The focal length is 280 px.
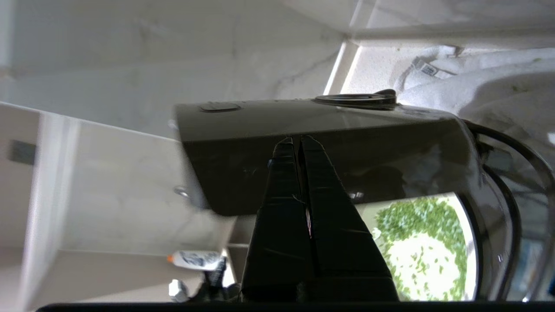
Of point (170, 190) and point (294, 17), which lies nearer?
point (294, 17)

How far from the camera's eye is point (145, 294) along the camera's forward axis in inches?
46.46

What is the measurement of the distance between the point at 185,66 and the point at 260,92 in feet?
0.659

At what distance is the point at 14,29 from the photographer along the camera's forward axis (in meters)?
0.545

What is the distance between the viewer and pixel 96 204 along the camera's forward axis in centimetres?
118.8

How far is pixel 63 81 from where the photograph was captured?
23.77 inches

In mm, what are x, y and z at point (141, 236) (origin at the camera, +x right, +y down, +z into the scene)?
(-647, 379, 1315)

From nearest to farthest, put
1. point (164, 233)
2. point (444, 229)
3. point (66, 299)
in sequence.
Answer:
point (444, 229) < point (66, 299) < point (164, 233)

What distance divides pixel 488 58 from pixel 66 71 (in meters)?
0.789

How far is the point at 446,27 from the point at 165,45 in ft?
1.899

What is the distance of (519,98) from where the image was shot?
1.179 ft

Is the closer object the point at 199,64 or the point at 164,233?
the point at 199,64

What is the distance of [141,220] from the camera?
1285 mm

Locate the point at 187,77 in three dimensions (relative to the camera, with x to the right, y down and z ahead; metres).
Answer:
(-0.224, -0.195, 0.691)

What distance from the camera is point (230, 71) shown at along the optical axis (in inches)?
28.27

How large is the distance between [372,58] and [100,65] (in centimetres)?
63.7

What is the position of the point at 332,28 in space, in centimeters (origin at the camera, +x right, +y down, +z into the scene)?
(14.8, -34.8, 76.4)

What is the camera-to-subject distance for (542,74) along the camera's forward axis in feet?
1.124

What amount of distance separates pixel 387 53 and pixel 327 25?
0.654 feet

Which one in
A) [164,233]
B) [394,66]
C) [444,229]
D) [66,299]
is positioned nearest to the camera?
[444,229]

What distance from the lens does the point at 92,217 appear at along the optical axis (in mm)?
1204

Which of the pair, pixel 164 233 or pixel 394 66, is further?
pixel 164 233

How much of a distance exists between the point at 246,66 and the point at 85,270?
1127 mm
